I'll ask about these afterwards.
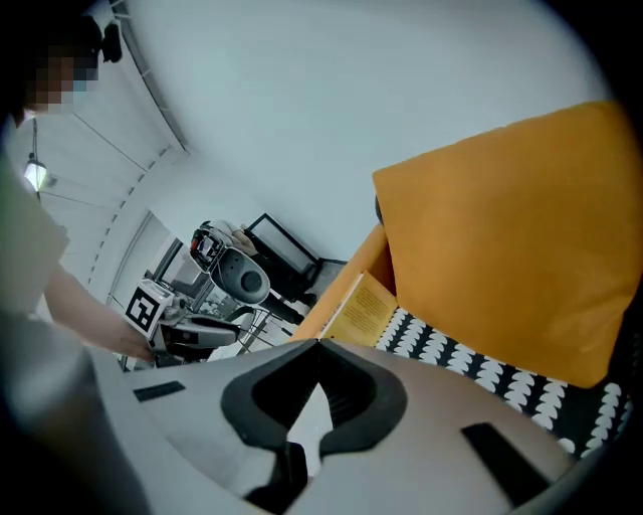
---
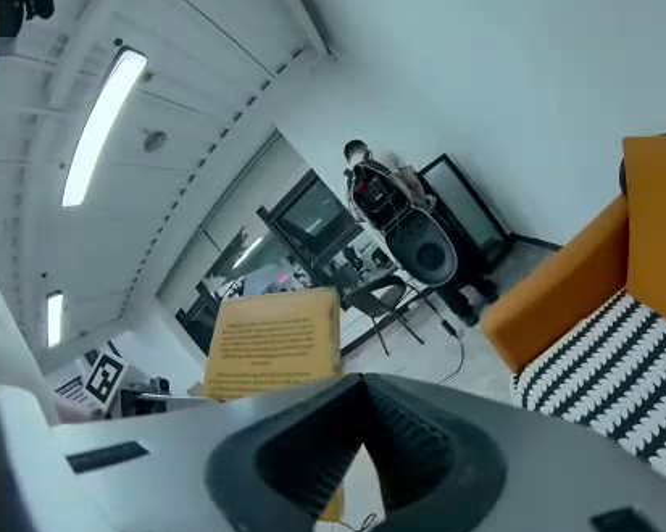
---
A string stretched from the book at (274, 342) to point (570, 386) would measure 0.60 m.
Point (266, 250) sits 3.14 m from the camera.
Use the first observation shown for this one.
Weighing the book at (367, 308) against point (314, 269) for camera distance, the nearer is the book at (367, 308).
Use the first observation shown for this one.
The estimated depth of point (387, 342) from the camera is 0.37 m.
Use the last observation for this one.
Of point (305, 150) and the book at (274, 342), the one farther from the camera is point (305, 150).
